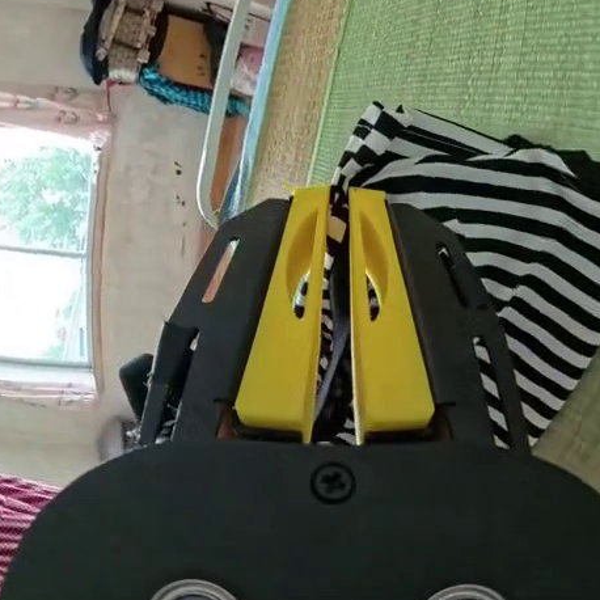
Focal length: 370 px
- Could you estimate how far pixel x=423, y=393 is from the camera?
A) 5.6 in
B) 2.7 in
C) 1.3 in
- B
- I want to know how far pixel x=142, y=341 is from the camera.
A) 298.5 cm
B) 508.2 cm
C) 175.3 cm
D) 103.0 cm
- A
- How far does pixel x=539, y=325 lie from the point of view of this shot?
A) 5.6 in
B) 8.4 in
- B
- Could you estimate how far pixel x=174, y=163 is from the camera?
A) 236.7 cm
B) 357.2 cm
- A
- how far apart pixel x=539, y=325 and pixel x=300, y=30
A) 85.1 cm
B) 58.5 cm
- B
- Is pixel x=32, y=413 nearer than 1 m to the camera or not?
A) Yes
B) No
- B
